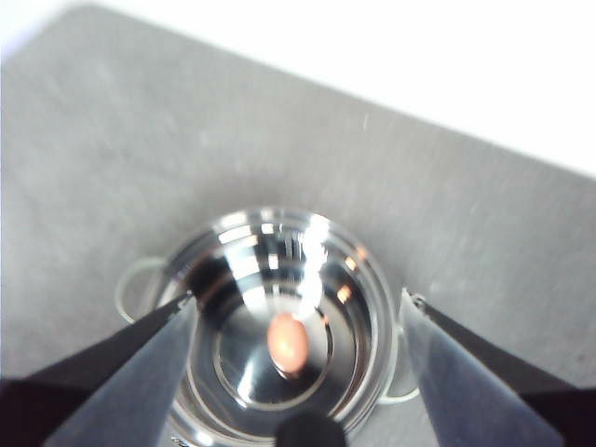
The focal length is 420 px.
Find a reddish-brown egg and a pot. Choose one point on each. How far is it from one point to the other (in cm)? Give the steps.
Reddish-brown egg: pixel (288, 342), depth ~ 43.7 cm
Pot: pixel (279, 216), depth ~ 43.0 cm
Offset in the image plane ~ 13.1 cm
Depth offset = 43.7 - 43.0 = 0.7 cm
Straight-line distance = sqrt(offset in the image plane**2 + depth offset**2) = sqrt(13.1**2 + 0.7**2) = 13.1 cm
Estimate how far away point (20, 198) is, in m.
0.616
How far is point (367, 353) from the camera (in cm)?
40.2
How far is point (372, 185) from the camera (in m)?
0.621
